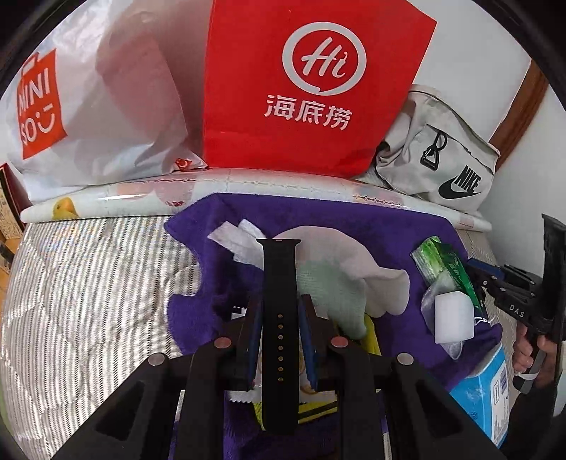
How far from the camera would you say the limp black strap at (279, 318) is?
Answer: 4.7 in
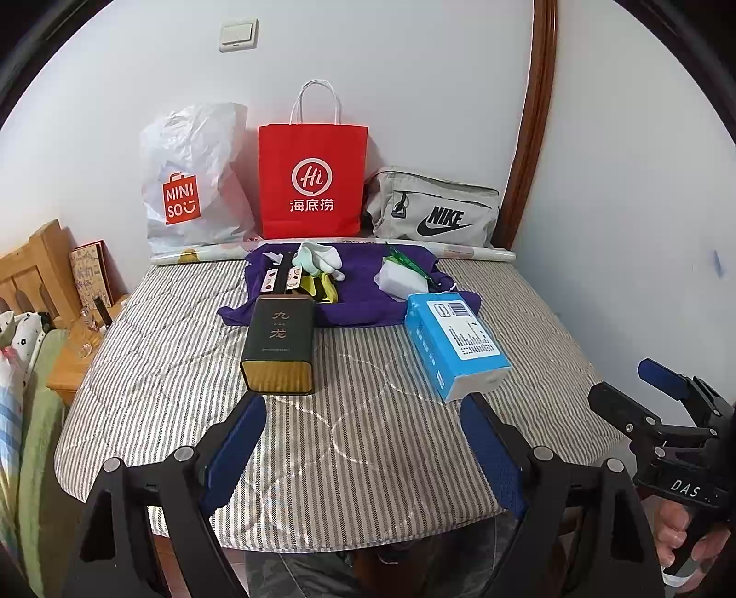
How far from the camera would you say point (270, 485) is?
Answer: 9.3 in
